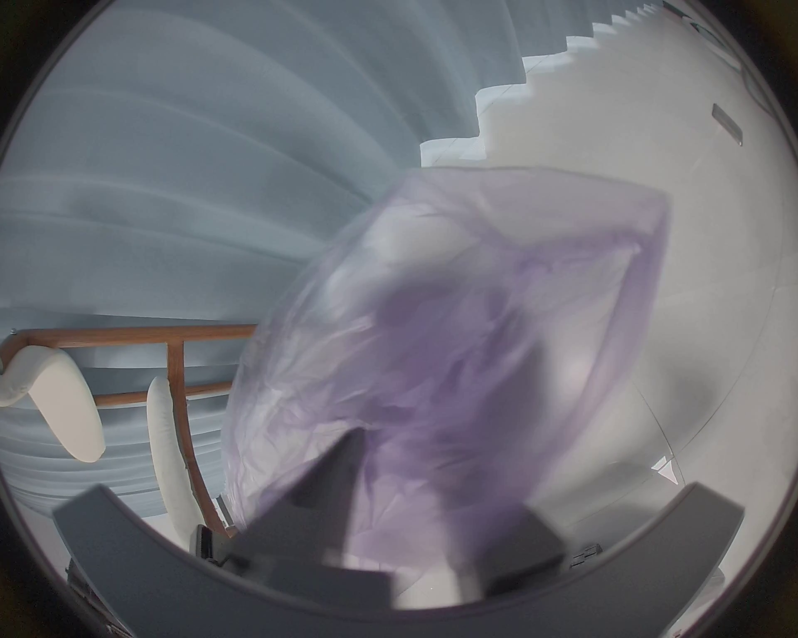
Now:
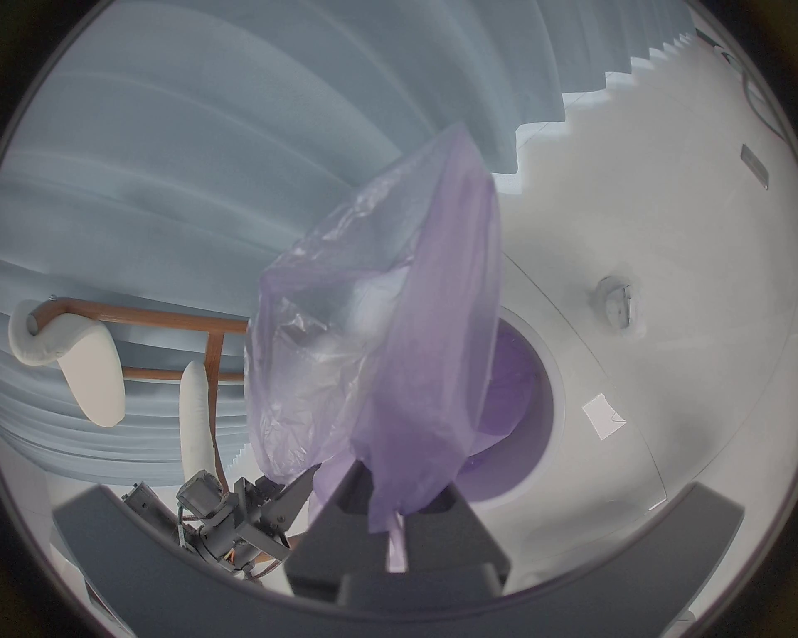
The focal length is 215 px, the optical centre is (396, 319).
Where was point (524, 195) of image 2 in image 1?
[489, 159]
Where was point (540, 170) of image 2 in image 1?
[504, 133]
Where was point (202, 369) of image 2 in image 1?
[165, 384]
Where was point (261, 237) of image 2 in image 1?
[209, 230]
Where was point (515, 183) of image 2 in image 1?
[478, 147]
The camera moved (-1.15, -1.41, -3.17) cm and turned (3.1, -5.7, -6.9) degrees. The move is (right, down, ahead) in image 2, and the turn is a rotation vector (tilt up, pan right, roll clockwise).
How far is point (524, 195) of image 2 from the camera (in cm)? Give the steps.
Match in image 1: (489, 159)
Lens distortion: too large to triangulate
Depth by eye ≈ 38.2 cm
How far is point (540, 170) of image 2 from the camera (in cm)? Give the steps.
Match in image 1: (504, 133)
Lens distortion: too large to triangulate
Depth by eye ≈ 36.0 cm
